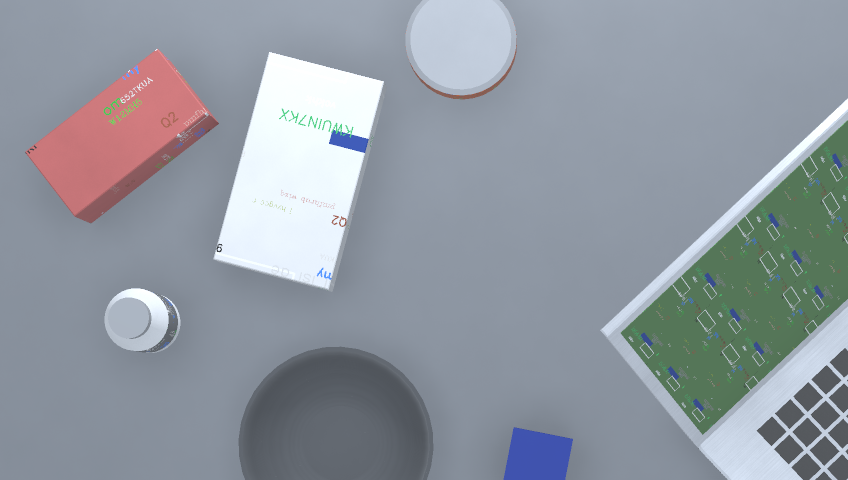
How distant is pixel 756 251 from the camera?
6.144 ft

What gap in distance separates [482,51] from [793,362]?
334 mm

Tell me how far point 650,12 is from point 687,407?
312 millimetres

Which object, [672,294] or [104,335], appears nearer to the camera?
[672,294]

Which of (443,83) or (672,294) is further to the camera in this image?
(443,83)

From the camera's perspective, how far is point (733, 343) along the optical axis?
1.934 metres

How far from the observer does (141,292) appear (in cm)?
195.4

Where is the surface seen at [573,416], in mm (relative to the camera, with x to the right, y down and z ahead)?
(115, 135, 2017)

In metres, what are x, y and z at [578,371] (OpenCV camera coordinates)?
(0.119, 0.101, 2.019)

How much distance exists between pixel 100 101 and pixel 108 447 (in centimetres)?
27.0

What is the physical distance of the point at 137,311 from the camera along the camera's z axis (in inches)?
75.78

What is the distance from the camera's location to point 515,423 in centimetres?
201.9

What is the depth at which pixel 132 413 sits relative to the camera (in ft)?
6.665

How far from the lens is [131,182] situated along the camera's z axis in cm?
200.6

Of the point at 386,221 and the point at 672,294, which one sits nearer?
the point at 672,294

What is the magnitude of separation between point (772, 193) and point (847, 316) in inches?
8.02

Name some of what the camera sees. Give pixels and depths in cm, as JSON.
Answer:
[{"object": "bottle", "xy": [142, 321], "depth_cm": 192.4}]

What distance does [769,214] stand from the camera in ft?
6.077
